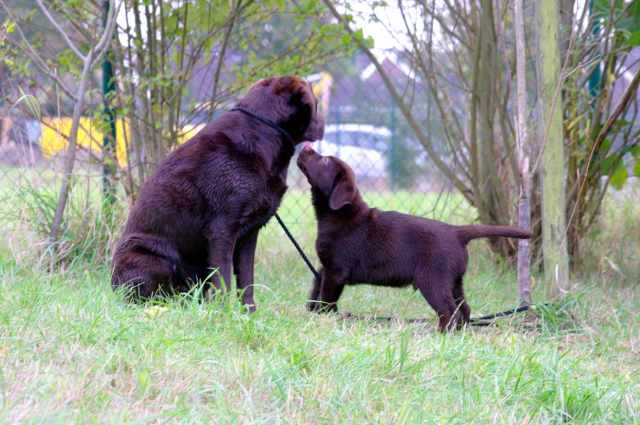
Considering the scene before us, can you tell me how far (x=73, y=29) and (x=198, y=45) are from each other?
1.04m

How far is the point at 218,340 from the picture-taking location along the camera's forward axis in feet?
14.5

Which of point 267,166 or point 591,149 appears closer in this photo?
point 267,166

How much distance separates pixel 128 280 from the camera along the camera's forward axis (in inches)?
224

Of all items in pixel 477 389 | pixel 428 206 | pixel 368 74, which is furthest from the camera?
pixel 368 74

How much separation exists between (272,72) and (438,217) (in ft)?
7.58

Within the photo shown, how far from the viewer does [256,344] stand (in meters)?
4.48

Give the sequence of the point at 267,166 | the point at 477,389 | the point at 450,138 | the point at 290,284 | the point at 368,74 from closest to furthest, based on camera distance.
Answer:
the point at 477,389
the point at 267,166
the point at 290,284
the point at 450,138
the point at 368,74

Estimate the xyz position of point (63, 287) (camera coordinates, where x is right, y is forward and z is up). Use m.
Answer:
(-1.21, 5.89, -0.35)

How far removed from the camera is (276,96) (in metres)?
5.87

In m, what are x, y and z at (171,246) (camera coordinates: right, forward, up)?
(-0.69, 5.80, -0.16)

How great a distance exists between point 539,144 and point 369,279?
1.05 meters

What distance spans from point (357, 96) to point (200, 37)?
11.0 meters

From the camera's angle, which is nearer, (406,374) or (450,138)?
(406,374)

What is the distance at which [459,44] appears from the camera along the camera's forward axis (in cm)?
1015

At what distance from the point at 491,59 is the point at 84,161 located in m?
2.73

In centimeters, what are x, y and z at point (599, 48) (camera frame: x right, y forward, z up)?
(192, 859, 113)

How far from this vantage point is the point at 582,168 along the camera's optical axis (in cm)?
825

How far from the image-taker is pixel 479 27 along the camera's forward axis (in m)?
8.08

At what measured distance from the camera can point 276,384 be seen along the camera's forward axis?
149 inches

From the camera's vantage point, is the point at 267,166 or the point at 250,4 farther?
the point at 250,4

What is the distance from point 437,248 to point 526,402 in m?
1.72

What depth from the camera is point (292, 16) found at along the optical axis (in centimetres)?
970
